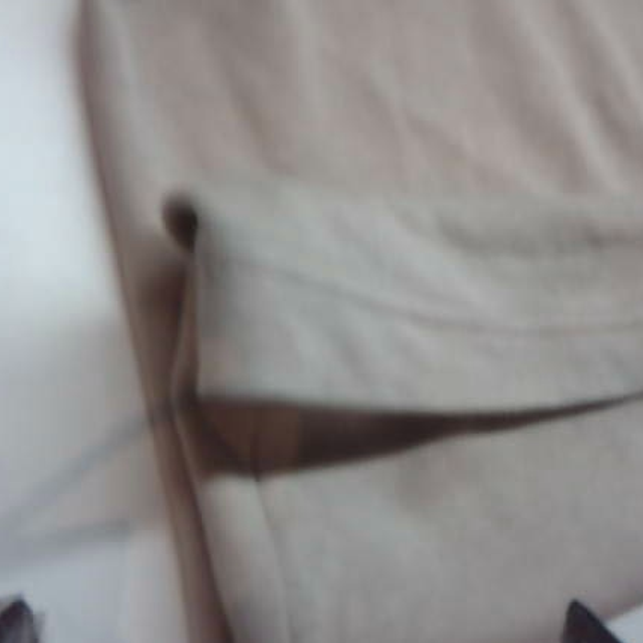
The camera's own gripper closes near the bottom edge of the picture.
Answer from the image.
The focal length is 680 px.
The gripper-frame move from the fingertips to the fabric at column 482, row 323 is 2 inches to the right, 0 inches up and 4 inches forward.
